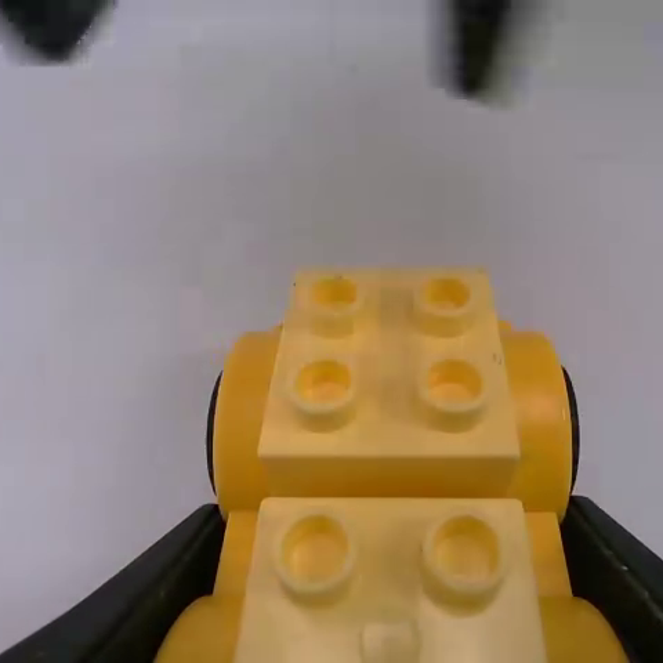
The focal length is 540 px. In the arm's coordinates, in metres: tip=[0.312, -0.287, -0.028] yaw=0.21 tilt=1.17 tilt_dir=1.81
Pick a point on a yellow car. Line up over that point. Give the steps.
Yellow car: pixel (390, 439)
Going straight down, the gripper lands at: (393, 532)
Offset right in the image ≈ 0.002 m
Offset up in the image ≈ 0.000 m
Image right, in the arm's axes = (cos(yaw), sin(yaw)) = (cos(0.21), sin(0.21)) = (0.978, 0.208)
Image up, in the arm's axes = (-sin(yaw), cos(yaw)) = (-0.208, 0.978)
Move = offset right × image right + offset up × image up = 0.002 × (0.978, 0.208) + 0.000 × (-0.208, 0.978) = (0.002, 0.000) m
Target = tip + move = (0.312, -0.287) + (0.002, 0.000) = (0.314, -0.287) m
Length of the move = √(0.002² + 0.000²) = 0.002 m
Lined up before moving (within 0.02 m)? 0.002 < 0.02, so yes
